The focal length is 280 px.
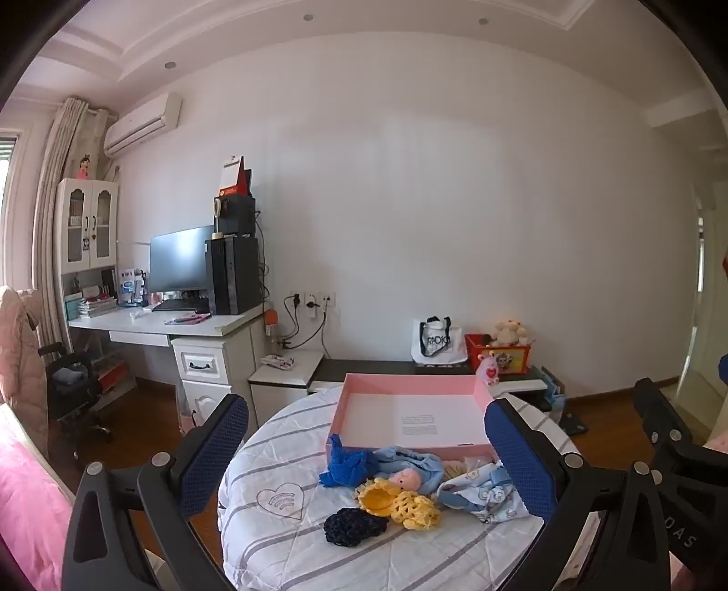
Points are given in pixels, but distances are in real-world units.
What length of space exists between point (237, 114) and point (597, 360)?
10.904 ft

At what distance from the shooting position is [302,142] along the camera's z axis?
153.0cm

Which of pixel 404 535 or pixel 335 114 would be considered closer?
pixel 404 535

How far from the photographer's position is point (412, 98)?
1.436m

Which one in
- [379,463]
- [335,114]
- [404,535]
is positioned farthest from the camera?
[335,114]

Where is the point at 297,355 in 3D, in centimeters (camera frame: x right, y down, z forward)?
(-43.9, 20.6, 167.2)

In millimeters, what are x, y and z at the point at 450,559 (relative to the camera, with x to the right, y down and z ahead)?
(85, 254, 217)

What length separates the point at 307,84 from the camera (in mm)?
1414

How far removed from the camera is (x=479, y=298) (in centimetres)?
173.1

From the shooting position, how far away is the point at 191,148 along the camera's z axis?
1520 millimetres

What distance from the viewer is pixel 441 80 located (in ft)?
4.553

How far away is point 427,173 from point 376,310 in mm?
918

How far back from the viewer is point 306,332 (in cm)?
181.7

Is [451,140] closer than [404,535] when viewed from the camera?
No

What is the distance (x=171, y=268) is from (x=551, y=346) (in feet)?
8.982

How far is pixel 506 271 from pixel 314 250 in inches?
48.23

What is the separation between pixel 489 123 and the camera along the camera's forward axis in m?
1.458

